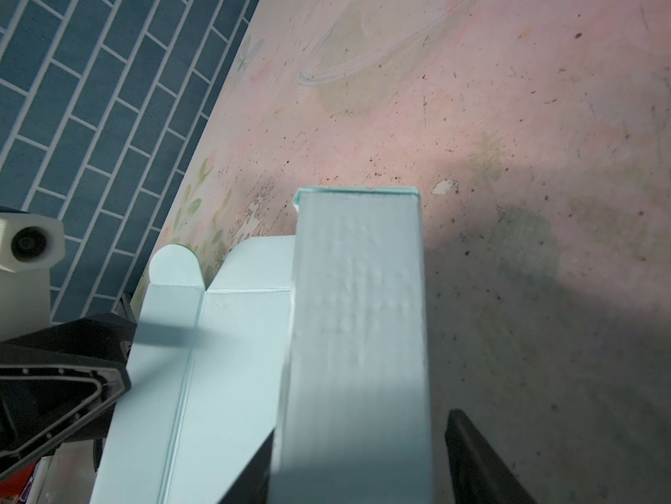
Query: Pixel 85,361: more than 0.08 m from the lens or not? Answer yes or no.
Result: Yes
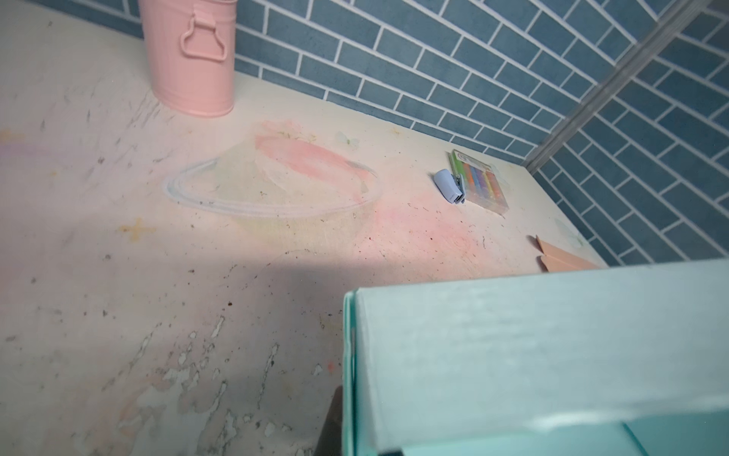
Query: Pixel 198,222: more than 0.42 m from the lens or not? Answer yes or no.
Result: No
